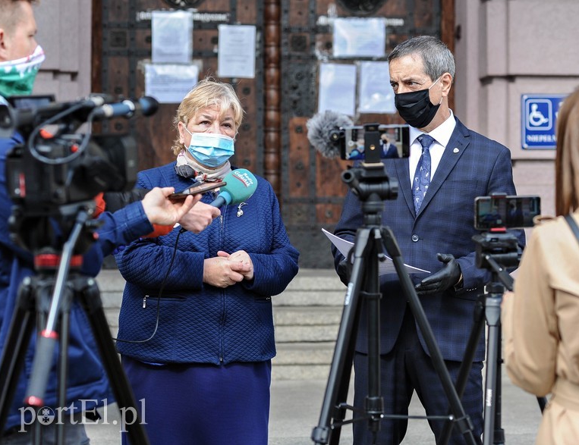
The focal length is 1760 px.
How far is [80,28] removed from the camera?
1386cm

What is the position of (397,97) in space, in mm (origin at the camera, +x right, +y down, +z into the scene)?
(434, -504, 7098)

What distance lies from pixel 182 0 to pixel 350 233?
7.38 m

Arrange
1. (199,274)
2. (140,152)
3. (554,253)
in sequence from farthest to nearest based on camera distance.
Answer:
(140,152), (199,274), (554,253)

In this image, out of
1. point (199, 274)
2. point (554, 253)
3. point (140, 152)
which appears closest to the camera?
point (554, 253)

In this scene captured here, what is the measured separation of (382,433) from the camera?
6836 mm

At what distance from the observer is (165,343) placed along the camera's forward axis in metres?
6.61

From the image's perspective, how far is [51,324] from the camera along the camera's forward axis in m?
4.02

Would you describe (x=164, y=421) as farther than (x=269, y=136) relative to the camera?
No

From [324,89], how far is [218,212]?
8598 mm

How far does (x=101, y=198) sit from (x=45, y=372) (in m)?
1.78

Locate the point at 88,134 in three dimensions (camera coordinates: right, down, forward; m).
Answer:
(-0.49, -0.22, 4.32)

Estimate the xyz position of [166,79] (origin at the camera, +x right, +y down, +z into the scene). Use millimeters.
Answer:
(-994, -1154, 14250)

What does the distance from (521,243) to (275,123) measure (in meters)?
7.99

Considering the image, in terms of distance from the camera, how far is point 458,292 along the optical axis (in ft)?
22.3

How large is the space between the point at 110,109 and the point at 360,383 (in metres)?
2.72

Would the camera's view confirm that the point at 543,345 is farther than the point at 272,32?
No

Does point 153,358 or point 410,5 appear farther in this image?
point 410,5

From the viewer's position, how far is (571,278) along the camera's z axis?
4.07m

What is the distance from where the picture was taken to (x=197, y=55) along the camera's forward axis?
14.4 metres

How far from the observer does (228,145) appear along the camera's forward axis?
690 cm

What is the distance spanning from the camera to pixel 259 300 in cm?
690

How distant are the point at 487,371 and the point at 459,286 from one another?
3.79 ft
